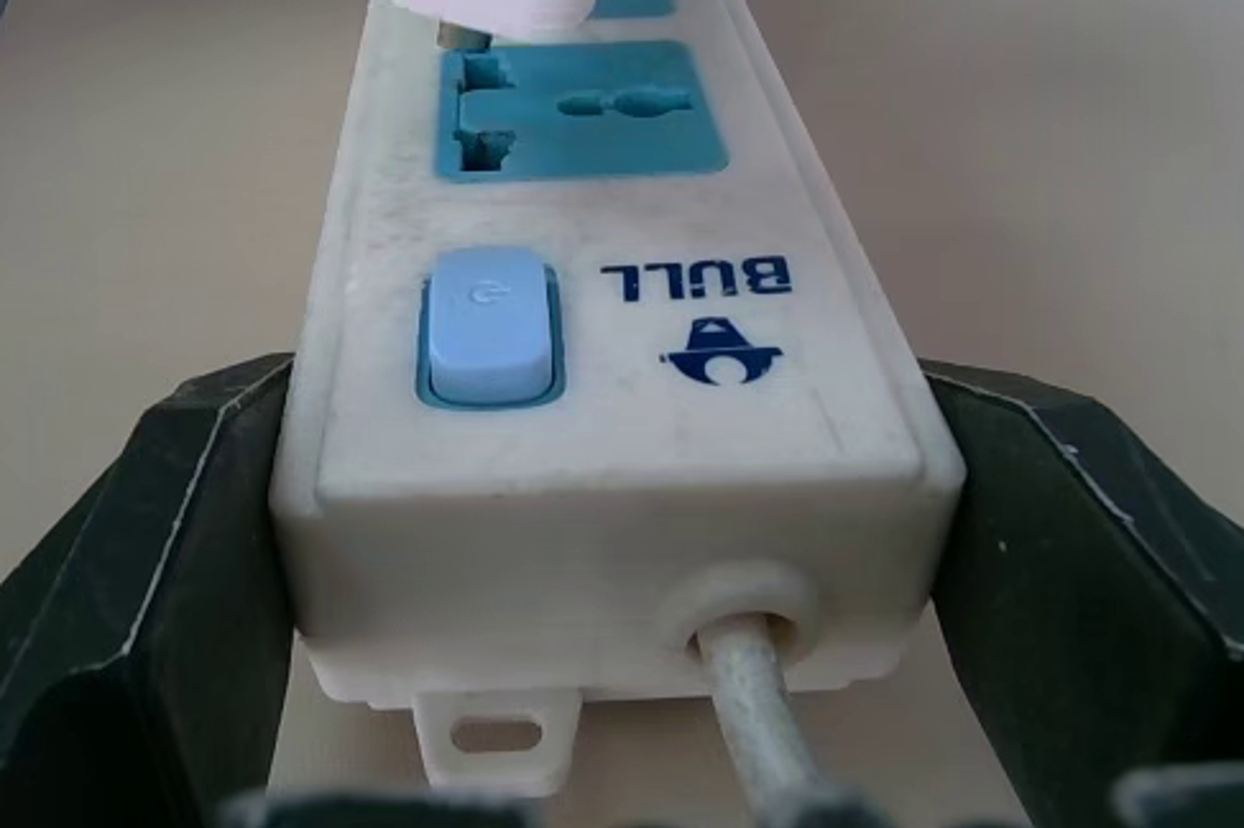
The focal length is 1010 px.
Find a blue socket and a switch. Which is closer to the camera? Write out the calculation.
Blue socket: pixel (583, 111), depth ≈ 12.3 cm
Switch: pixel (484, 325), depth ≈ 8.8 cm
Depths: 8.8 < 12.3
Answer: switch
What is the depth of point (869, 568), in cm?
8.3
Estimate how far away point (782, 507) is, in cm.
7.9
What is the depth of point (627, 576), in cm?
8.3
